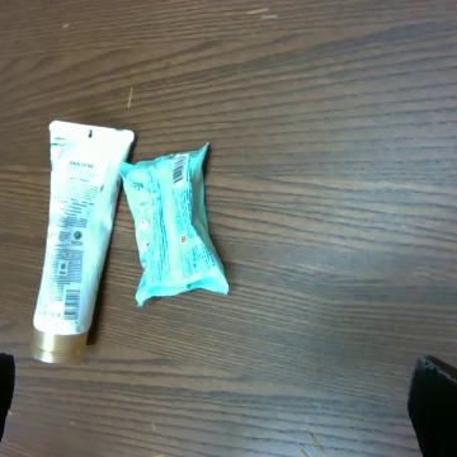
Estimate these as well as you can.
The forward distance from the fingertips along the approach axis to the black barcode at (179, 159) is 26.8 cm.
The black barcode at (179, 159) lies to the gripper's left.
